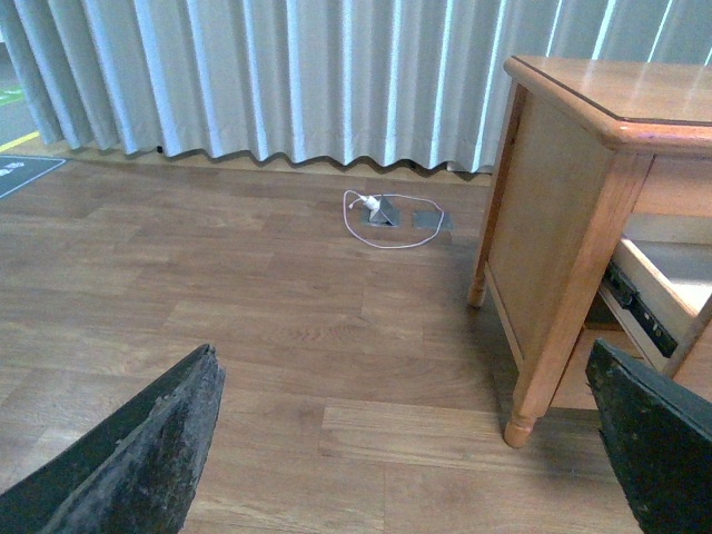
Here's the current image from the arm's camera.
Okay, the floor @ 224,300 versus point 617,476: which one's closer to the camera? Reply in plain English.
Point 617,476.
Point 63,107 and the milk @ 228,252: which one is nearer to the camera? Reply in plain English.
I'd need a view that shows the milk, and this one doesn't.
Point to the nightstand.
556,200
